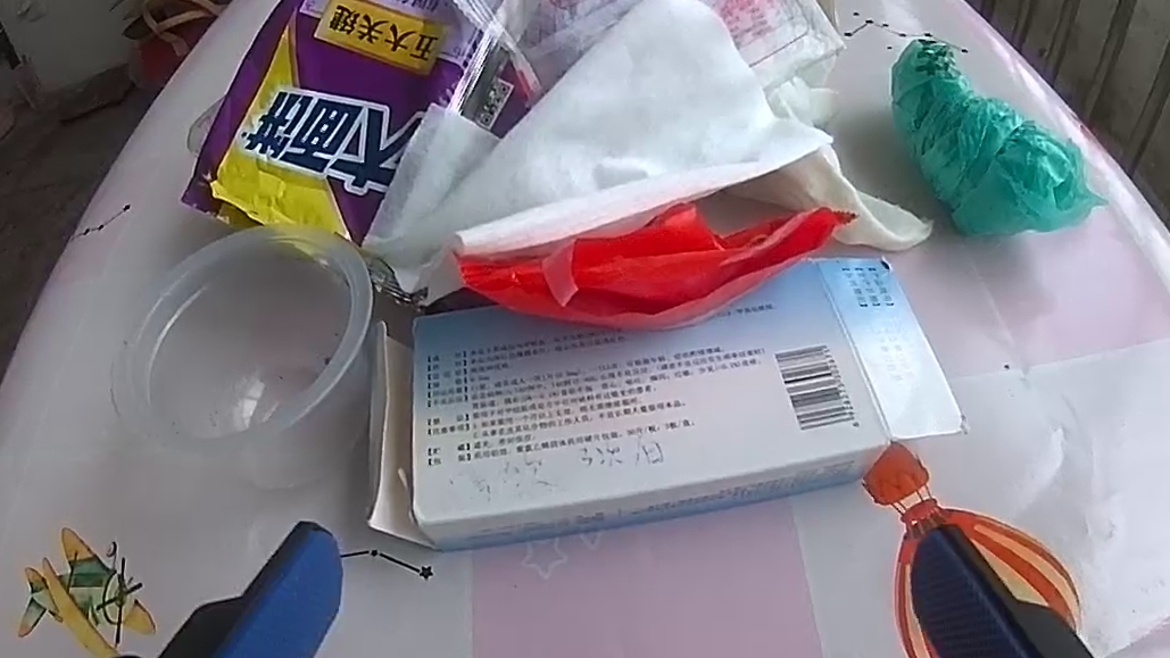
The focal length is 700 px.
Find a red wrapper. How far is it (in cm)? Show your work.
Position in the image: (648, 263)
Endpoints: (648, 221), (674, 327)
Span in pixels = √((674 − 648)² + (327 − 221)²) = 109 px
Real span ≈ 2.9 cm
Distance = focal length × real span / span in pixels = 700 × 2.9 / 109 = 18.6 cm
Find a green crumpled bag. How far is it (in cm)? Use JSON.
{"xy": [990, 138], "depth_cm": 22.9}
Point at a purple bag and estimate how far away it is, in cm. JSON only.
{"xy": [367, 32], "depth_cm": 21.3}
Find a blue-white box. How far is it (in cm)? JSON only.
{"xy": [648, 409], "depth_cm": 18.4}
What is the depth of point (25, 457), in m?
0.209
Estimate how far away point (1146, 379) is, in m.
0.207
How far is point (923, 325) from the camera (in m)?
0.230
